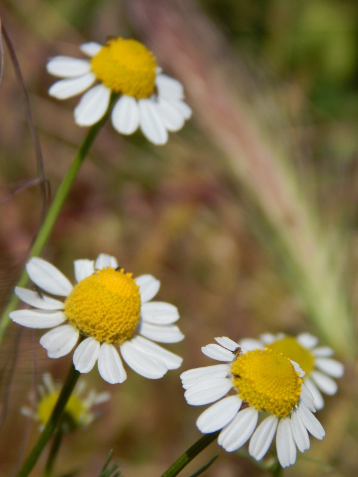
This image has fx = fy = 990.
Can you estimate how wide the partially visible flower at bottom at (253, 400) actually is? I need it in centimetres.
1.7 centimetres.
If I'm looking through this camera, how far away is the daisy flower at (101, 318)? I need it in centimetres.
11.9 centimetres.
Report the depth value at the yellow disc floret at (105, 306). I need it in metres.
0.119 metres.
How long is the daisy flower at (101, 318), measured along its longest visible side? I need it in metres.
0.022 metres.
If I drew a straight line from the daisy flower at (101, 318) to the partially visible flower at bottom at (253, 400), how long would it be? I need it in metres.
0.021 metres.
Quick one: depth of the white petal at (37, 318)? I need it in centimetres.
11.9 centimetres.
